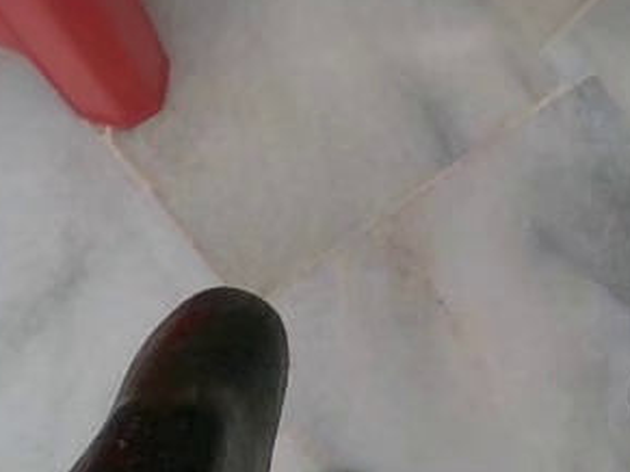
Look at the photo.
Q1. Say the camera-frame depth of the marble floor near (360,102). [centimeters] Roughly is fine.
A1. 69 centimeters

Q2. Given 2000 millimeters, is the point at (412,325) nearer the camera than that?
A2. yes

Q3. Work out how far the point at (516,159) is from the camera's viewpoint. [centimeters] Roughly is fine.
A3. 68 centimeters

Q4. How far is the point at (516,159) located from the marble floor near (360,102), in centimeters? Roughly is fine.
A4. 13 centimeters

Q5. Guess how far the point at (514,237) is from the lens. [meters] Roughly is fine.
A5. 0.67 meters

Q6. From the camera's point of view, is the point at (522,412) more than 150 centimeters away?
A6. no

